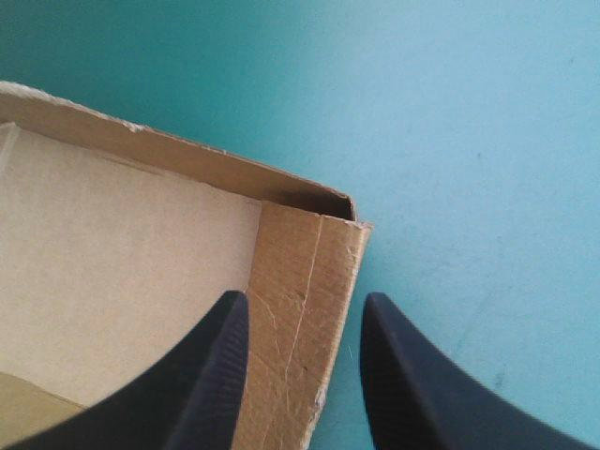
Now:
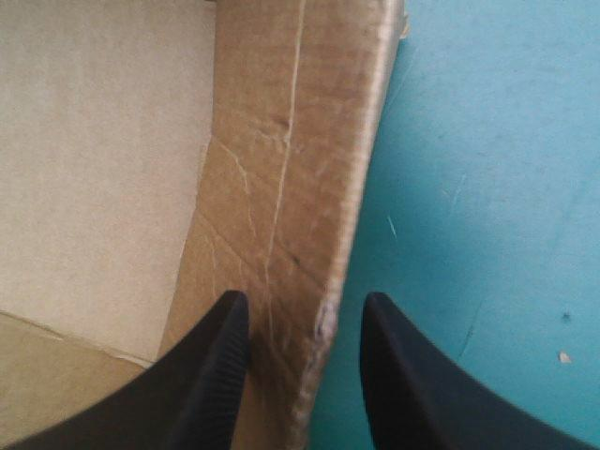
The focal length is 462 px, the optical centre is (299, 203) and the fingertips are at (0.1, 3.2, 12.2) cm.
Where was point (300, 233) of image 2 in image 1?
[308, 354]
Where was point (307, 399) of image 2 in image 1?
[308, 436]
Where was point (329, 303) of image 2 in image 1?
[322, 389]
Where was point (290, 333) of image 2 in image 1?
[300, 405]
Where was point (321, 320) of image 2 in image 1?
[318, 397]
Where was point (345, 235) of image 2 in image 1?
[332, 357]
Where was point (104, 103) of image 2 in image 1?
[166, 251]
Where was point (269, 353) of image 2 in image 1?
[286, 417]
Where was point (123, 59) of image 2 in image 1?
[184, 224]
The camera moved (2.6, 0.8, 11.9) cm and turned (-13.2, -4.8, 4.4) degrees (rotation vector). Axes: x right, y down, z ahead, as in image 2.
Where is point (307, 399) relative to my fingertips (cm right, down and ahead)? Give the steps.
Same point in image 1: (308, 436)
Lens distortion: small
With the camera's turn undone = (308, 436) rotated by (13.2, 4.8, -4.4) degrees = (357, 313)
Shift in y = 313 - 399 = -86 px
Pixels from centre = 313 - 203 = 110 px
Depth = (focal length · move down - pixels from centre · move ahead) / shift = (462 · 0.8 - 110 · 11.9) / (-86) = (369.6 - 1309) / (-86) = -939.4 / (-86) = 10.9 cm
Right of the camera = (x - centre x) · depth / focal length = (307 - 299) · 10.9 / 462 = 0.2 cm
Down from the camera = (y - centre y) · depth / focal length = (399 - 203) · 10.9 / 462 = 4.6 cm
Offset = (right, down, depth) - fingertips = (0.2, 4.6, 10.9) - (0.1, 3.2, 12.2) = (0.1, 1.4, -1.3) cm
Would closing now pinch that exact spot? yes
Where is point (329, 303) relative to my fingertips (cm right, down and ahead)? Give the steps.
Same point in image 1: (322, 389)
Lens distortion: small
With the camera's turn undone = (322, 389) rotated by (13.2, 4.8, -4.4) degrees = (368, 271)
Shift in x = 368 - 329 = 39 px
Pixels from centre = 368 - 299 = 69 px
Depth = (focal length · move right - pixels from centre · move ahead) / shift = (462 · 2.6 - 69 · 11.9) / 39 = (1201.2 - 821.1) / 39 = 380.1 / 39 = 9.7 cm
Right of the camera = (x - centre x) · depth / focal length = (329 - 299) · 9.7 / 462 = 0.6 cm
Down from the camera = (y - centre y) · depth / focal length = (303 - 203) · 9.7 / 462 = 2.1 cm
Offset = (right, down, depth) - fingertips = (0.6, 2.1, 9.7) - (0.1, 3.2, 12.2) = (0.5, -1.1, -2.5) cm
Would closing now pinch that exact spot? no
